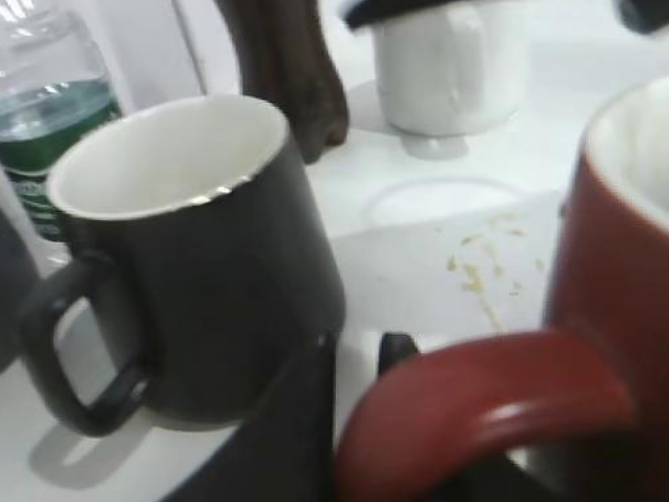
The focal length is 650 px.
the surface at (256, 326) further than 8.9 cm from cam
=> yes
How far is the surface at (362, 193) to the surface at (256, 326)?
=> 12.8 cm
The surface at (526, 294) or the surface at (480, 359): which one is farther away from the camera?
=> the surface at (526, 294)
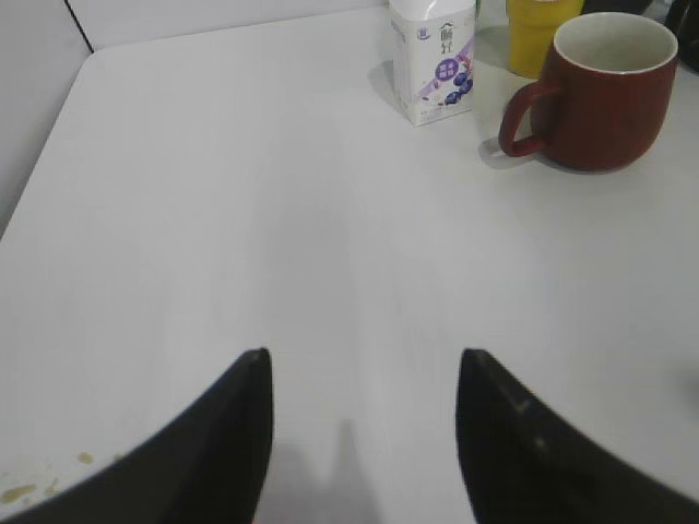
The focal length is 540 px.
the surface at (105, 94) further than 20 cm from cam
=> yes
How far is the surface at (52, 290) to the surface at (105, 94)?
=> 25.3 cm
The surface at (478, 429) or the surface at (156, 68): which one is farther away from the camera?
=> the surface at (156, 68)
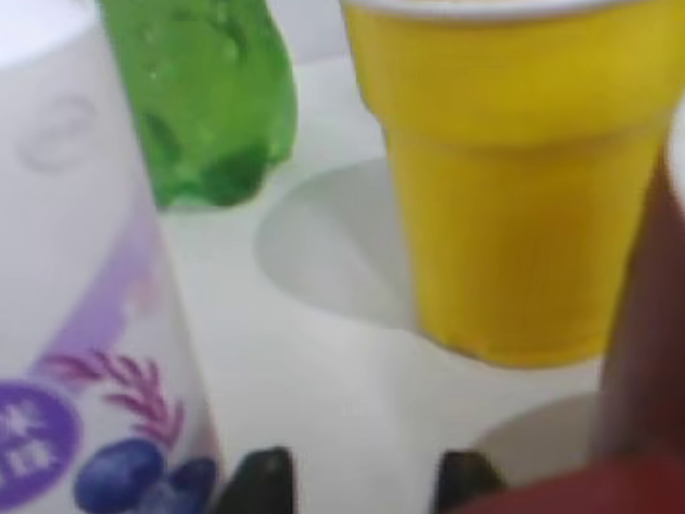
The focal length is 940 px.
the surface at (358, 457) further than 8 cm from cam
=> yes
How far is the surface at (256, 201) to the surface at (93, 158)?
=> 15.1 cm
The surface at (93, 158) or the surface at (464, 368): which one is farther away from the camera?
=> the surface at (464, 368)
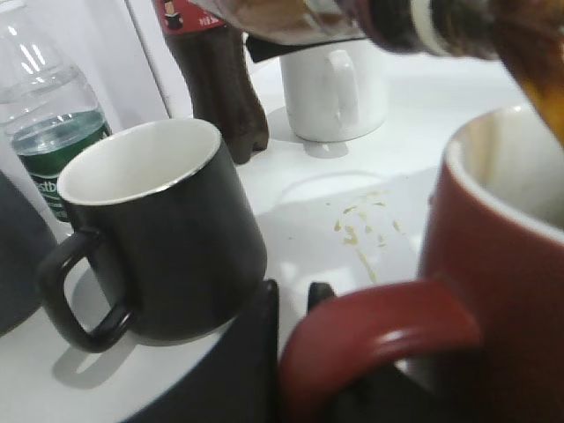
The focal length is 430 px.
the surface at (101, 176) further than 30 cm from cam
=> no
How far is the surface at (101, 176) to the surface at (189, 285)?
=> 7.2 cm
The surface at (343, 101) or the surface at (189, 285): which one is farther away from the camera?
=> the surface at (343, 101)
